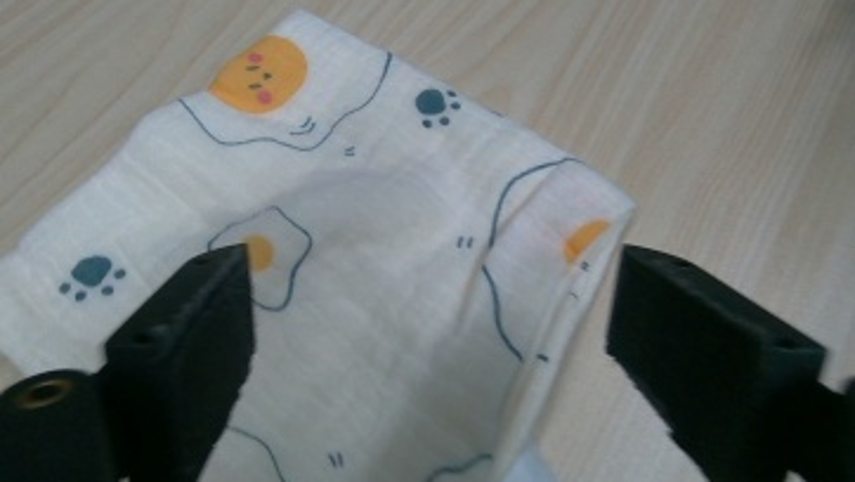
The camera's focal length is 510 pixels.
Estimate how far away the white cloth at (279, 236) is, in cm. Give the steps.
True size ≈ 15.3 cm
Endpoints: (160, 108), (502, 474)
Apparent size = √((502 - 160)² + (474 - 108)²) = 501 px
Depth = focal length · true size / apparent size = 510 · 15.3 / 501 = 15.6 cm
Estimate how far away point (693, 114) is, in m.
0.188
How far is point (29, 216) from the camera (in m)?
0.167
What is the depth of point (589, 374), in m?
0.148
